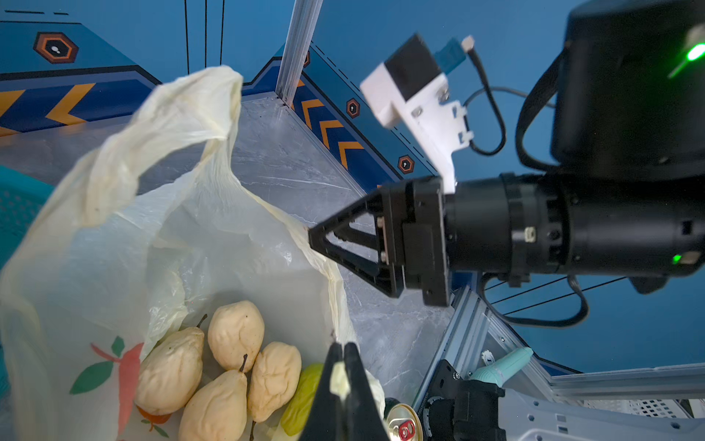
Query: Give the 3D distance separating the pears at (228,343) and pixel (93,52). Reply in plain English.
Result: Around 0.48 metres, point to point.
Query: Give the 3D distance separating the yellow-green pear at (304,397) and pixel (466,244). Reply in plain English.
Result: Around 0.26 metres, point to point.
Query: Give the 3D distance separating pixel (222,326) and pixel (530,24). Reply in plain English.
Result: Around 0.60 metres, point to point.
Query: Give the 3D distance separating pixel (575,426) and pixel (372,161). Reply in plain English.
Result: Around 0.57 metres, point to point.
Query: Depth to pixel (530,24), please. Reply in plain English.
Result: Estimated at 0.39 metres.
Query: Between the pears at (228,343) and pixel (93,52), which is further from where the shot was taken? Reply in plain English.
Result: pixel (93,52)
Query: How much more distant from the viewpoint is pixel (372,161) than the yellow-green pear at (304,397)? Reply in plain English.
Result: Pixel (372,161) is farther by 0.39 metres.
